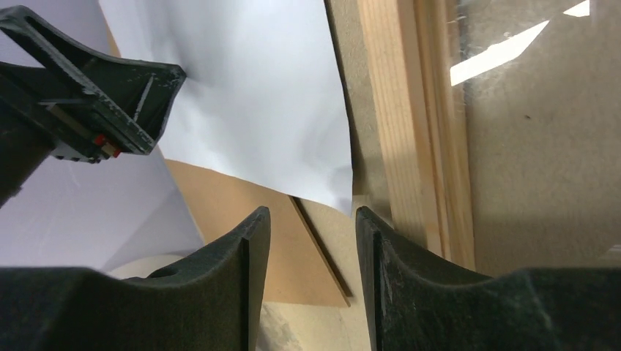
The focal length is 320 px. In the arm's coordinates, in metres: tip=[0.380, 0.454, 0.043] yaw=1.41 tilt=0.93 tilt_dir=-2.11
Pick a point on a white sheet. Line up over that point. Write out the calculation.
White sheet: at (257, 128)
Spot straight below the gripper: (349, 194)
Offset right in the picture ≈ -0.082 m
Offset up in the picture ≈ 0.009 m
Picture right, in the arm's axes = (cos(yaw), sin(yaw)) = (cos(1.41), sin(1.41)) = (0.160, 0.987)
Picture up, in the arm's axes = (-sin(yaw), cos(yaw)) = (-0.987, 0.160)
Move = offset right · picture right + offset up · picture up = -0.082 · (0.160, 0.987) + 0.009 · (-0.987, 0.160) = (-0.022, -0.079) m
New position = tip + move = (0.380, 0.454) + (-0.022, -0.079) = (0.358, 0.375) m
Length of the move = √((-0.022)² + (-0.079)²) = 0.082 m
Lined up before the move (within 0.02 m)? 0.082 ≥ 0.02, so no
